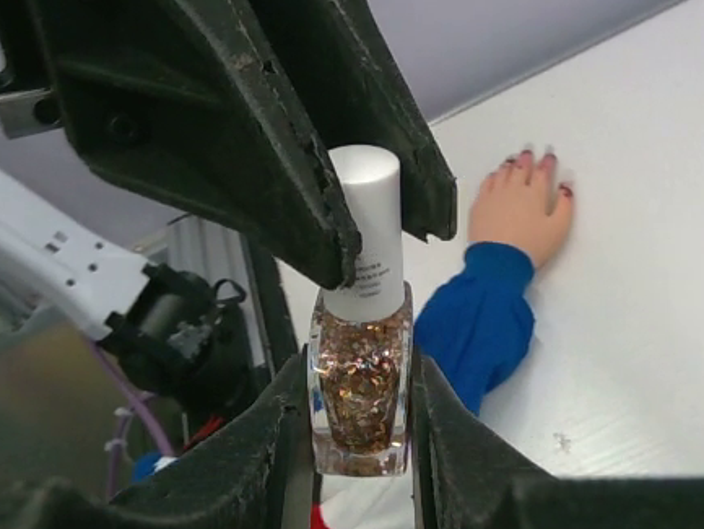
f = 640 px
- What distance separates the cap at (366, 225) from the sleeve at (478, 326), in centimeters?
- 36 cm
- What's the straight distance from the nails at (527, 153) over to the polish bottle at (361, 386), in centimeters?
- 54 cm
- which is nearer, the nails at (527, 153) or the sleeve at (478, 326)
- The sleeve
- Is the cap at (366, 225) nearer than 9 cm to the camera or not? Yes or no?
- No
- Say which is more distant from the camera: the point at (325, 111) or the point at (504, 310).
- The point at (504, 310)
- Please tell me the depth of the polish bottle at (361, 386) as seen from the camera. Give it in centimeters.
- 12 cm
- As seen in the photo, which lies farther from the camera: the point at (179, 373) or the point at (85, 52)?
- The point at (179, 373)
